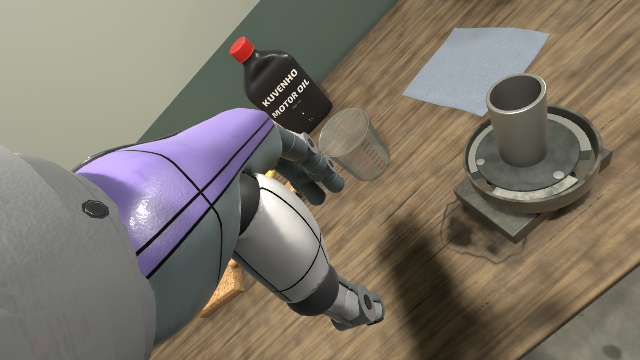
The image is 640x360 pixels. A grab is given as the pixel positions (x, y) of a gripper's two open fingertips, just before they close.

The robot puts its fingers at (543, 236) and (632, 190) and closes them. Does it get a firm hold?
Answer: No

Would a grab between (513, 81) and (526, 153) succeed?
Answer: Yes

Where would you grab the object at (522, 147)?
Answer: [[468, 118], [568, 88]]

